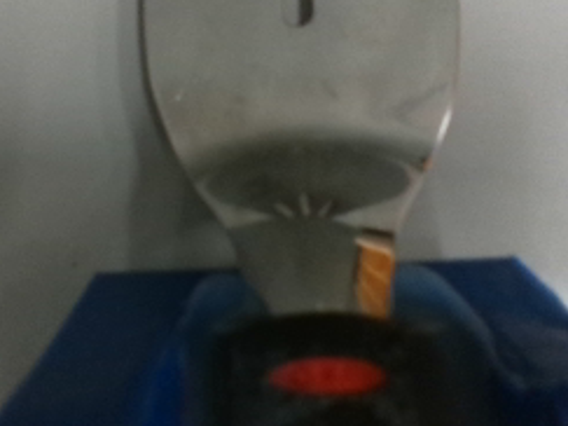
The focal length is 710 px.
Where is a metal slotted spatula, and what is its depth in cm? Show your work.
Location: (300, 24)
Edge pixels: (160, 110), (449, 110)
Apparent span = 449 - 160 = 289 px
Physical span ≈ 3.8 cm
Distance from the camera = focal length * physical span / apparent span = 710 * 3.8 / 289 = 9.3 cm
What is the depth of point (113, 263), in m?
0.098
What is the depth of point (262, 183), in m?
0.089
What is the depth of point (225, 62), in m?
0.095
